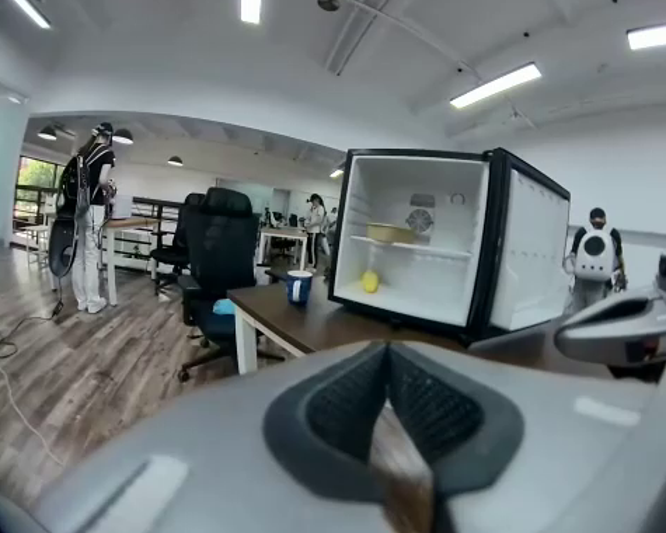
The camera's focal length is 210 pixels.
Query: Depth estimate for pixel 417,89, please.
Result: 249.0 cm
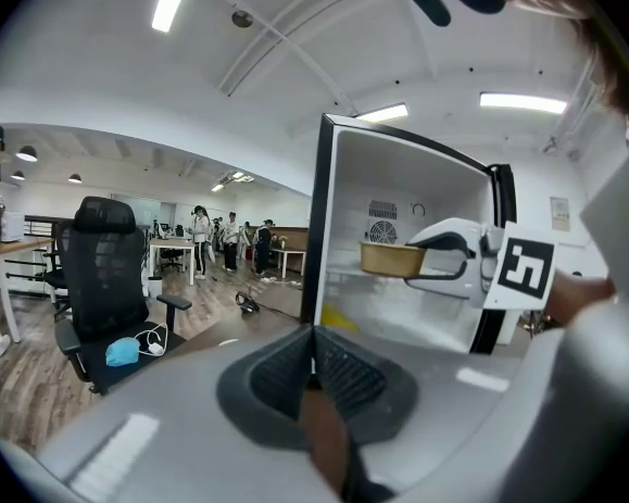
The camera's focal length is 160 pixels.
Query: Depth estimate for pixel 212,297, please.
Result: 219.9 cm
